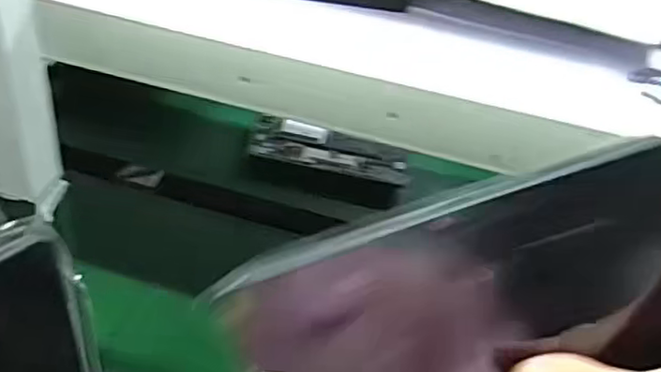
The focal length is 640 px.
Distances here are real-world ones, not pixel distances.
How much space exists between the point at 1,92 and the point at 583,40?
0.413 meters

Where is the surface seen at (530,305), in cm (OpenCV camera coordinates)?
(15.0, 9.0, 50.9)

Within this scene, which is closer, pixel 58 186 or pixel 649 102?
pixel 649 102

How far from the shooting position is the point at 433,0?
0.493m

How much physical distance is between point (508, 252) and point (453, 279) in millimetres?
47

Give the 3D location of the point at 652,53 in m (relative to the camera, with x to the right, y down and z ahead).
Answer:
(0.206, -0.086, 0.431)

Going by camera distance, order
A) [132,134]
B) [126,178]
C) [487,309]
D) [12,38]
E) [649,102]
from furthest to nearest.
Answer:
[132,134] > [126,178] > [487,309] > [649,102] > [12,38]

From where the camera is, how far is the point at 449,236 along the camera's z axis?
53.0 centimetres

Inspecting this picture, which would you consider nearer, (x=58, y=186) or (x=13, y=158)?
(x=13, y=158)

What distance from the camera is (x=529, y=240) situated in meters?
0.506

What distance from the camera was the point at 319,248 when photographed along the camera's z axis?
21.1cm

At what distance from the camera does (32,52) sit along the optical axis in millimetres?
430

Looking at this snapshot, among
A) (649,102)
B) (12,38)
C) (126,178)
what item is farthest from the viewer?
(126,178)

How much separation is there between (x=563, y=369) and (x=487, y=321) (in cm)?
27.9

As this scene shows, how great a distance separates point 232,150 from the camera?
112.5 cm

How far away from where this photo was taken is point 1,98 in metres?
0.432

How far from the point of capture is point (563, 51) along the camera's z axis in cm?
46.8

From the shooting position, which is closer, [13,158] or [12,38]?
[12,38]

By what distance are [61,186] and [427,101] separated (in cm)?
31.0

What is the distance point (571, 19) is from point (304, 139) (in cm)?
67.1

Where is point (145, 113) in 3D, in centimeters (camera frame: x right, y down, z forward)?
(-32.5, -12.7, 108.9)

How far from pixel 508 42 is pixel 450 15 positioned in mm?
47

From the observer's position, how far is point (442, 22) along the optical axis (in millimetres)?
490
